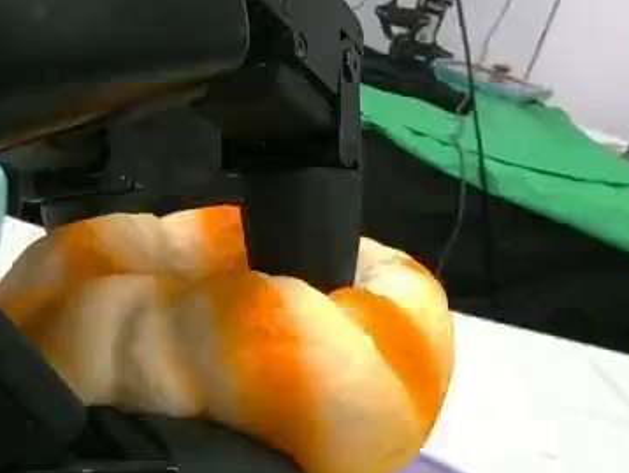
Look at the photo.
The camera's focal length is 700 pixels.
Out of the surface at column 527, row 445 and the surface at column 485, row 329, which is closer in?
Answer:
the surface at column 527, row 445
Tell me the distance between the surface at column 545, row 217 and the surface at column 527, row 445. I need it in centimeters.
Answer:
39.0 cm
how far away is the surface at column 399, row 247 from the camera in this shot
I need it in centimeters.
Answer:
76.6 cm
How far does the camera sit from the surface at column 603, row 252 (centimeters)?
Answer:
77.4 cm
